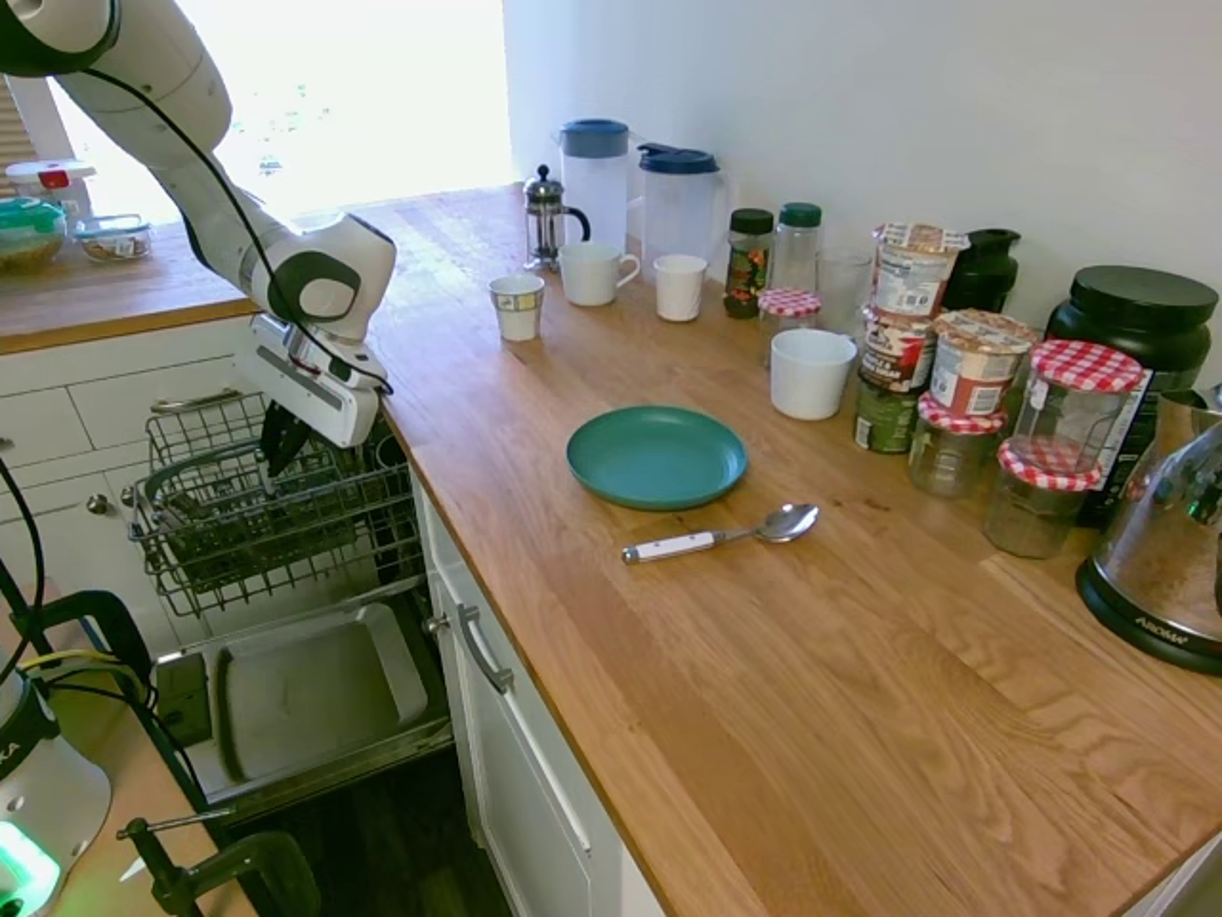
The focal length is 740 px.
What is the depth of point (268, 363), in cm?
93.0
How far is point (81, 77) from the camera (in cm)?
53.7
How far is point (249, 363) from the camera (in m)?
0.940
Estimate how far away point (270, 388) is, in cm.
93.4
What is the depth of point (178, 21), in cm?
55.4
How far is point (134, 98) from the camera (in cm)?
55.6
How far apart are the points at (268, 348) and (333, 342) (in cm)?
11.1
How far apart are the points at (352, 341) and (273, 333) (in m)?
0.112
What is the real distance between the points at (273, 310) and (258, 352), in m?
0.175
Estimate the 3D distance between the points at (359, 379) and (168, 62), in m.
0.384
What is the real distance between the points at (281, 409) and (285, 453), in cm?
5.6
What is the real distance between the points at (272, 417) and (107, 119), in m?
0.434
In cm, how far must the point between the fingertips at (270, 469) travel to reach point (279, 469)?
1.7
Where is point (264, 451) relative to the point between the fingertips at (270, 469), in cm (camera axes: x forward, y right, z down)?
-1.4, -0.1, -2.2
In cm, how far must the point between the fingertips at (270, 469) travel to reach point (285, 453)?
4.3
